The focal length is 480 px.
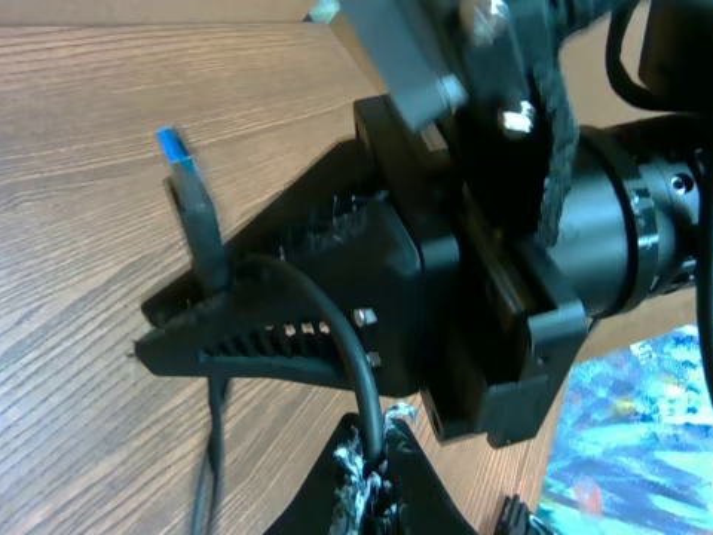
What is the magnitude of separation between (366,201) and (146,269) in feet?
1.220

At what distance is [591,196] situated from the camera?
5.00 inches

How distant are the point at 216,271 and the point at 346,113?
72.0 cm

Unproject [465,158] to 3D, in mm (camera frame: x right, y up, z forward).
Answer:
(28, 27, 120)

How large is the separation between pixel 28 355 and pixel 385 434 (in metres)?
0.367

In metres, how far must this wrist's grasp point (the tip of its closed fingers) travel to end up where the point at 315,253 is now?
0.049

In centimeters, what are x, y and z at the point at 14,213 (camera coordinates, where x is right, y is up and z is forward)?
(-27.5, 4.4, 39.8)

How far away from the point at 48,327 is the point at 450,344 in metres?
0.356

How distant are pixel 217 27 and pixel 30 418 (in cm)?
55.4

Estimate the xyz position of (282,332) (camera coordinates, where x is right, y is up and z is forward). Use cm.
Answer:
(-2.1, -1.9, 14.3)

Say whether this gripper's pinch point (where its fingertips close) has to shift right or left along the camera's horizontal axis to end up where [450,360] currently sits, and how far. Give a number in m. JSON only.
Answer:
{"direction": "right", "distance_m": 0.023}

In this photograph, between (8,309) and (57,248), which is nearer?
(8,309)

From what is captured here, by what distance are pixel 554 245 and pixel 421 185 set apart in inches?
1.55

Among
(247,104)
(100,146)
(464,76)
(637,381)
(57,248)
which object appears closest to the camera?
(464,76)

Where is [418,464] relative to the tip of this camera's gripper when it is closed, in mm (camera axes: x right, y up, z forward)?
(5, 5, -25)

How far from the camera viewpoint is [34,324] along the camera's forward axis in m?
0.371

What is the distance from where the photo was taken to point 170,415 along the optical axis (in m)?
0.402

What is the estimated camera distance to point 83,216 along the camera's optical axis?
0.434m

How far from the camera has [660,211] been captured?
12.9 cm

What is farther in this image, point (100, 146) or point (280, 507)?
point (100, 146)

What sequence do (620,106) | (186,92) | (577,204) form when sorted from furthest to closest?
(620,106)
(186,92)
(577,204)

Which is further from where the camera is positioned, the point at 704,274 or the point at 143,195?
the point at 143,195

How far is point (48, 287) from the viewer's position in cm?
38.8

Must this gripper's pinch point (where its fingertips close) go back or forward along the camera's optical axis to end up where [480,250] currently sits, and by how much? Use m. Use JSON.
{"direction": "forward", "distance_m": 0.021}

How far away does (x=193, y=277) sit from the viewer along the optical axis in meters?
0.132

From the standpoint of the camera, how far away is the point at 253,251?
13.3 centimetres

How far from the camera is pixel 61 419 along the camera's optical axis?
13.93 inches
